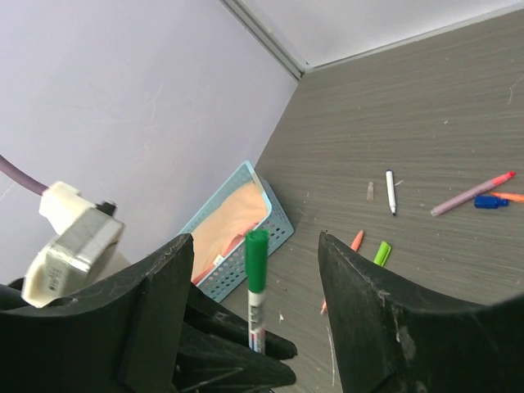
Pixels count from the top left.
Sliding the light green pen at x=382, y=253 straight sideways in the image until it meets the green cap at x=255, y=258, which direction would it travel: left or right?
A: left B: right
A

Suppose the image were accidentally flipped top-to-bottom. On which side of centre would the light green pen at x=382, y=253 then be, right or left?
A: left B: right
B

